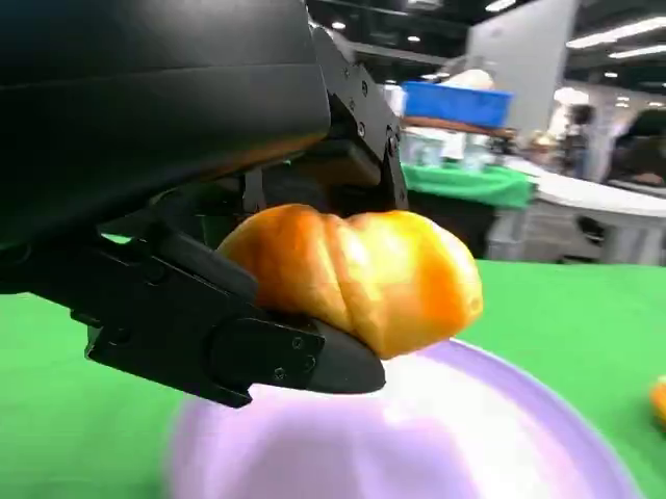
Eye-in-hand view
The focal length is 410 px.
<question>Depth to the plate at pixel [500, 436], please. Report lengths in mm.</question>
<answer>220</answer>
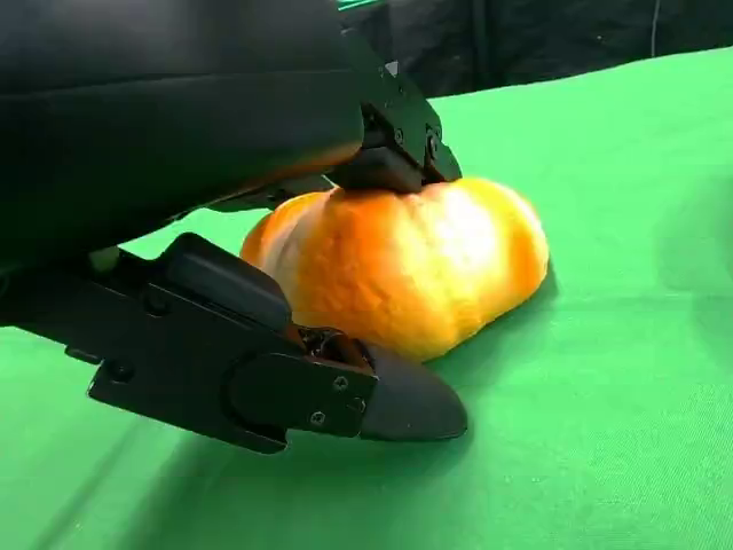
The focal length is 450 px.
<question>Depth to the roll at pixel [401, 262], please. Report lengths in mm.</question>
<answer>121</answer>
